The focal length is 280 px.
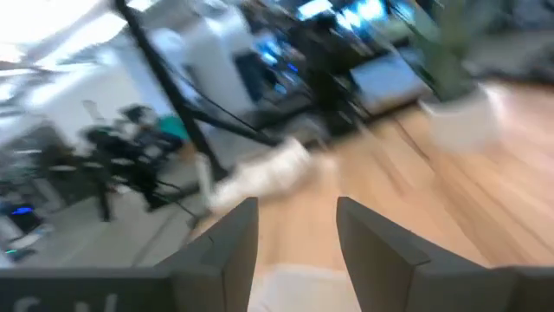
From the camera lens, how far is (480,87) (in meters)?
0.440

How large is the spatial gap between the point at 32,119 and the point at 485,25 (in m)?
5.267

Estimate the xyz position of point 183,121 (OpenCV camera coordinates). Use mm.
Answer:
(-247, -99, 755)

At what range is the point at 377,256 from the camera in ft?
0.238

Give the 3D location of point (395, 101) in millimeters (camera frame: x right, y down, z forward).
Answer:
(330, -156, 764)

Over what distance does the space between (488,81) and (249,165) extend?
605mm

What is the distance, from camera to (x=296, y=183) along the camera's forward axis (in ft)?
1.949

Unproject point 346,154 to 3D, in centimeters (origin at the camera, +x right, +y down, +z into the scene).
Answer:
(16.3, -0.9, 63.3)

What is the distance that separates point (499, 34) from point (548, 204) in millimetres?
4934

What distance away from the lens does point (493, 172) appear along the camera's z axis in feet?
1.224

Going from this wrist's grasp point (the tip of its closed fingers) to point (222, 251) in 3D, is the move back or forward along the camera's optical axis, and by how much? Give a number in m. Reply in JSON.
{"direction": "back", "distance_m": 0.046}

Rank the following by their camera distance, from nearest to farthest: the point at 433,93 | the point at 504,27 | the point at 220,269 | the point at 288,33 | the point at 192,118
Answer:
the point at 220,269, the point at 433,93, the point at 288,33, the point at 192,118, the point at 504,27

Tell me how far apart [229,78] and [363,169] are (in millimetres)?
5100

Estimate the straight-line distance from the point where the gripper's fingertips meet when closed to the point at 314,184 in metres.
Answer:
0.472

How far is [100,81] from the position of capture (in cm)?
443.9

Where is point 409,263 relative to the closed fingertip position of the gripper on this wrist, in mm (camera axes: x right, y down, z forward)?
(18, 4, -50)

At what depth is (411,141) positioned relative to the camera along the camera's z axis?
555 millimetres

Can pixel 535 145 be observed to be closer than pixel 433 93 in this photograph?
Yes

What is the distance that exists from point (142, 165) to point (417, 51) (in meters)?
0.798

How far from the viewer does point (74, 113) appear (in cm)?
430.1

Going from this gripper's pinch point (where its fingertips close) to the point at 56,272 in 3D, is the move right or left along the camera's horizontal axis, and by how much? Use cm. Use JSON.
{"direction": "left", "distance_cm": 3.7}

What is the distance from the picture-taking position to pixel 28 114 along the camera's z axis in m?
3.986

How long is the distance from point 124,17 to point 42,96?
15.256ft

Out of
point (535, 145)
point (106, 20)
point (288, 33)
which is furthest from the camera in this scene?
point (106, 20)

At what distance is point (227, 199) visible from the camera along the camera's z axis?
2.002 ft

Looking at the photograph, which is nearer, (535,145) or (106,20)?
(535,145)

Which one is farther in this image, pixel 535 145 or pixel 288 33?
pixel 288 33
